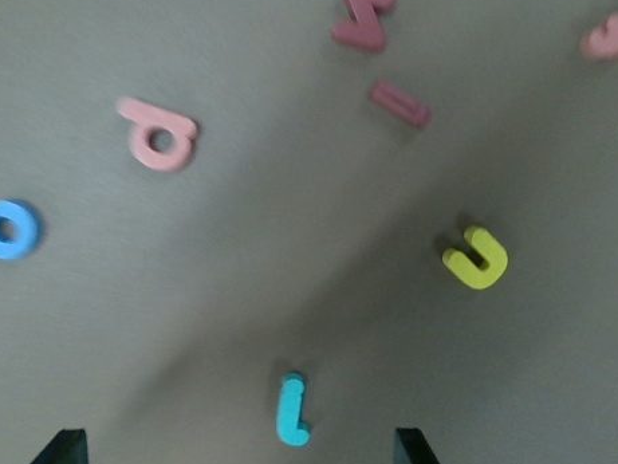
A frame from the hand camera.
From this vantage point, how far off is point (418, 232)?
Estimated at 24.4 cm.
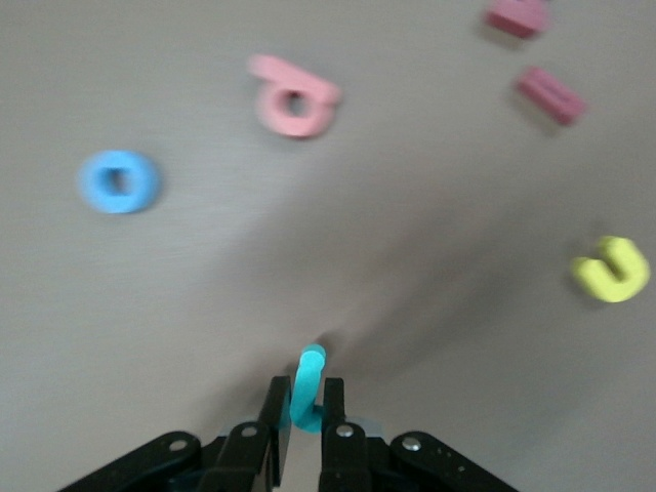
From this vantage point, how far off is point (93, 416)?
Estimated at 17.3 cm.
